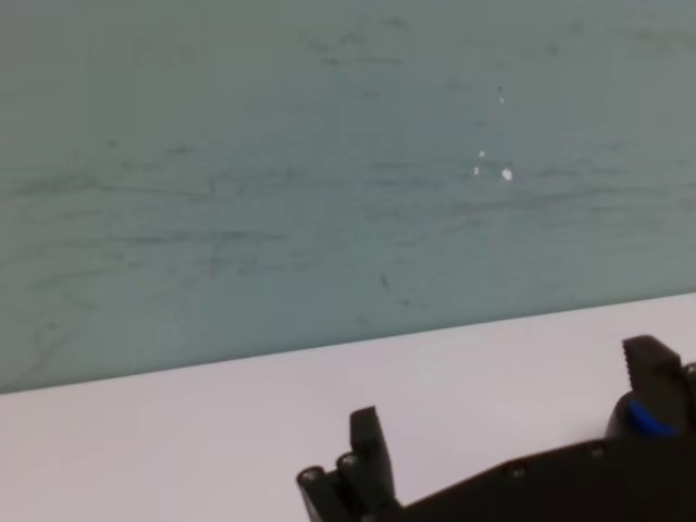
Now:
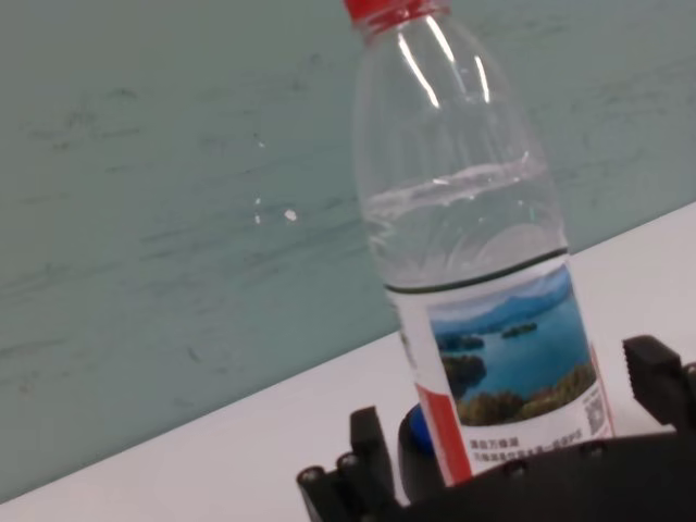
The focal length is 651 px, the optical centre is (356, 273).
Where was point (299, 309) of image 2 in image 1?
[488, 266]
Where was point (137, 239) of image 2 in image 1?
[368, 164]
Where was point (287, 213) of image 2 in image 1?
[504, 172]
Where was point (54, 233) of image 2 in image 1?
[302, 141]
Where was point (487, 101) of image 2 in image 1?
out of view
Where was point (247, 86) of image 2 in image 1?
[506, 40]
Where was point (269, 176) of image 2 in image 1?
[499, 132]
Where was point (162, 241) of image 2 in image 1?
[388, 171]
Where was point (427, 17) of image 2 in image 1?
out of view
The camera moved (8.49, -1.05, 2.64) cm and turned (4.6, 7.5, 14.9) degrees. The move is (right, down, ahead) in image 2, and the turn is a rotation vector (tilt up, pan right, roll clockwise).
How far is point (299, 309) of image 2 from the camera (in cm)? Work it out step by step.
In image 1: (488, 266)
Lens distortion: small
Without the rotation = (488, 266) rotated by (-4.6, -7.5, -14.9) degrees = (403, 295)
Disparity in x = 403 − 299 = 104 px
Pixels from centre = 403 − 356 = 47 px
Depth = (focal length × move right − pixels from centre × move ahead) ÷ disparity = (651 × 8.49 − 47 × 2.64) ÷ 104 = (5526.99 − 124.08) ÷ 104 = 5402.91 ÷ 104 = 52.0 cm
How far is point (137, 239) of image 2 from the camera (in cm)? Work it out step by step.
In image 1: (368, 164)
Lens distortion: small
Without the rotation = (368, 164) rotated by (-4.6, -7.5, -14.9) degrees = (262, 228)
Disparity in x = 262 − 137 = 125 px
Pixels from centre = 262 − 356 = -94 px
Depth = (focal length × move right − pixels from centre × move ahead) ÷ disparity = (651 × 8.49 − (-94) × 2.64) ÷ 125 = (5526.99 − (-248.16)) ÷ 125 = 5775.15 ÷ 125 = 46.2 cm
